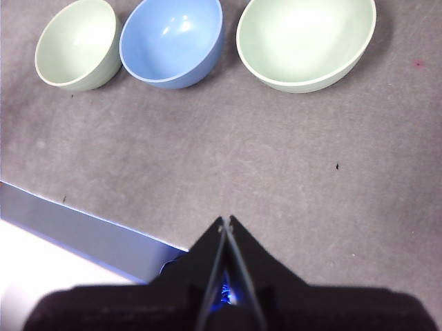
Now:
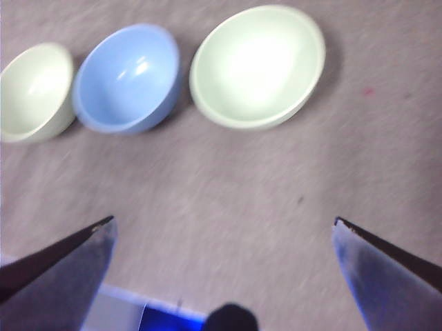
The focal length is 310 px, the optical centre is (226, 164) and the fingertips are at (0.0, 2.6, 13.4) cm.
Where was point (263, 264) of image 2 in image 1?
[293, 223]
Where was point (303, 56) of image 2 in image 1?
[352, 23]
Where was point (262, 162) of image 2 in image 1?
[300, 126]
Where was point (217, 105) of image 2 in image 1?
[258, 66]
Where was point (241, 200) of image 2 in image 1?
[276, 161]
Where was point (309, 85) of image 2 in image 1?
[357, 51]
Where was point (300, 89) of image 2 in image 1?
[347, 55]
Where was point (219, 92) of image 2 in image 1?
[262, 54]
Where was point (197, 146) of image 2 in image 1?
[236, 107]
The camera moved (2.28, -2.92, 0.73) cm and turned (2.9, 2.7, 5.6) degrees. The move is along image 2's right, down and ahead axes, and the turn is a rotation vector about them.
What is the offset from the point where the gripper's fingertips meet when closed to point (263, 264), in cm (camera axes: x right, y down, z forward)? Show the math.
In image 1: (293, 223)
Lens distortion: small
Without the rotation = (293, 223) rotated by (-2.9, -2.7, -5.6) degrees = (285, 233)
Shift in y = 233 - 264 = -31 px
Pixels from centre = 233 - 164 = 69 px
Depth = (focal length * move down - pixels from centre * move ahead) / shift = (310 * (-2.92) - 69 * 0.73) / (-31) = (-905.2 - 50.37) / (-31) = -955.57 / (-31) = 30.8 cm
Right of the camera = (x - centre x) * depth / focal length = (263 - 226) * 30.8 / 310 = 3.7 cm
Down from the camera = (y - centre y) * depth / focal length = (264 - 164) * 30.8 / 310 = 9.9 cm
From the fingertips = (right, down, depth) - fingertips = (3.7, 9.9, 30.8) - (0.0, 2.6, 13.4) = (3.7, 7.3, 17.4) cm
Is that point where the fingertips would close? no
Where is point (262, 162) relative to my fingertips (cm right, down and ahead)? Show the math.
In image 1: (300, 126)
Lens distortion: small
Without the rotation = (300, 126) rotated by (-2.9, -2.7, -5.6) degrees = (281, 136)
Shift in y = 136 - 162 = -26 px
Pixels from centre = 136 - 164 = -28 px
Depth = (focal length * move down - pixels from centre * move ahead) / shift = (310 * (-2.92) - (-28) * 0.73) / (-26) = (-905.2 - (-20.44)) / (-26) = -884.76 / (-26) = 34.0 cm
Right of the camera = (x - centre x) * depth / focal length = (262 - 226) * 34.0 / 310 = 3.9 cm
Down from the camera = (y - centre y) * depth / focal length = (162 - 164) * 34.0 / 310 = -0.2 cm
From the fingertips = (right, down, depth) - fingertips = (3.9, -0.2, 34.0) - (0.0, 2.6, 13.4) = (3.9, -2.8, 20.6) cm
Is that point where the fingertips would close? no
